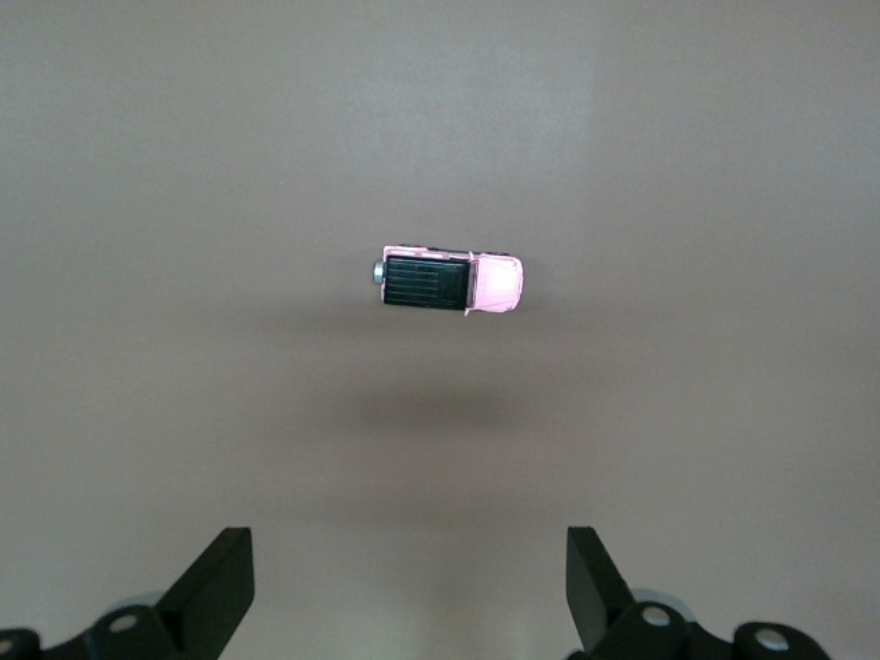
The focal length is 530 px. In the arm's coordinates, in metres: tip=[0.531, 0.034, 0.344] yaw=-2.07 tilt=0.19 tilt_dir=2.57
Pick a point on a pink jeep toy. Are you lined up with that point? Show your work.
Pink jeep toy: pixel (453, 282)
Where the gripper would land: (436, 309)
Gap right in the image ≈ 0.015 m
Gap up in the image ≈ 0.024 m
Image right, in the arm's axes = (cos(yaw), sin(yaw)) = (cos(-2.07), sin(-2.07)) = (-0.479, -0.878)
Image up, in the arm's axes = (-sin(yaw), cos(yaw)) = (0.878, -0.479)
Move = gap right · image right + gap up · image up = 0.015 · (-0.479, -0.878) + 0.024 · (0.878, -0.479) = (0.014, -0.025) m
Target = tip + move = (0.531, 0.034) + (0.014, -0.025) = (0.545, 0.009) m
Length of the move = √(0.014² + (-0.025)²) = 0.029 m
Lined up (within 0.02 m)? 0.029 ≥ 0.02, so no
